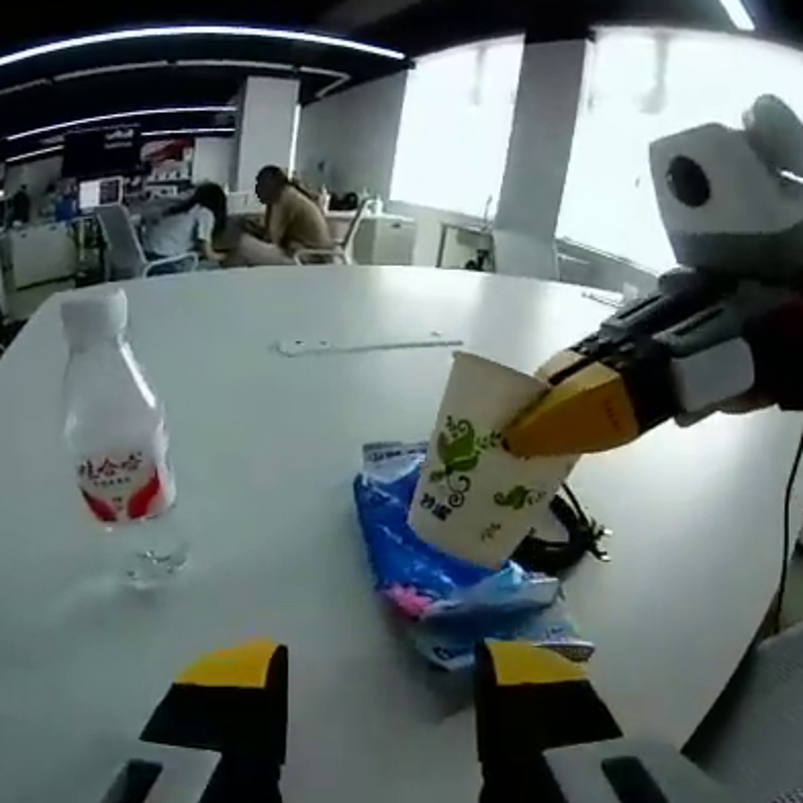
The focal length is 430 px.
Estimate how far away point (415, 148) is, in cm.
361.8
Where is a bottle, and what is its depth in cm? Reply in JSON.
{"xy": [117, 442], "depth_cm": 16.9}
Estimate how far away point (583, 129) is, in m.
2.116
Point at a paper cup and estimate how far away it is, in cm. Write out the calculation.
Pixel: (481, 497)
Edges: (430, 446), (559, 483)
Size in pixels = sqrt((559 - 430)**2 + (483 - 446)**2) = 134 px
Real size ~ 5.5 cm
Depth = focal length * real size / size in pixels = 430 * 5.5 / 134 = 17.6 cm
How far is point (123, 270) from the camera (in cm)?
185.9
